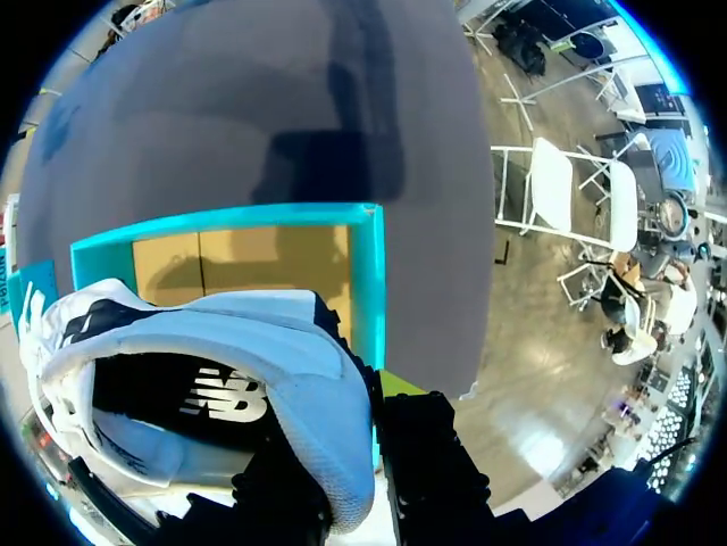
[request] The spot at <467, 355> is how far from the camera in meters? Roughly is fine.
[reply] 0.39m.
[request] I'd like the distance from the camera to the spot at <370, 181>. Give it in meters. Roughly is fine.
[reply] 0.31m.
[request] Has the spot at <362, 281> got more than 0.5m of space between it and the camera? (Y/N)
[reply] N.
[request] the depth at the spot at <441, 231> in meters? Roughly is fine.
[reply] 0.33m.
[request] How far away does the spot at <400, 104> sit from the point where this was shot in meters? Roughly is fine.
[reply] 0.29m.
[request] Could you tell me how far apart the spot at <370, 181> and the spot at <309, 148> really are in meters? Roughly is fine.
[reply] 0.10m.
